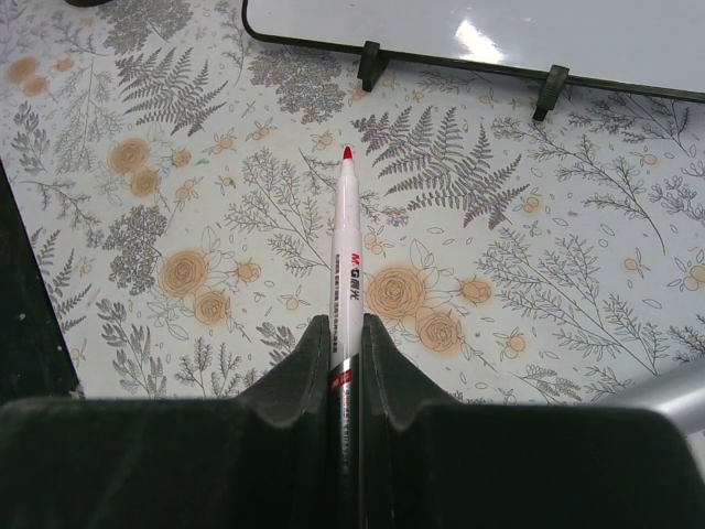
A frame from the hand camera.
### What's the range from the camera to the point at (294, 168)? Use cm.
37 centimetres

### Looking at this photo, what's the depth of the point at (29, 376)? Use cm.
34 centimetres

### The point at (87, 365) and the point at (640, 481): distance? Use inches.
15 inches

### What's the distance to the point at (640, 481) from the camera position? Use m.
0.03 metres

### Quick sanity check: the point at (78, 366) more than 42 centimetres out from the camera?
no

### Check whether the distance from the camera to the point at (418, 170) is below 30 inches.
yes

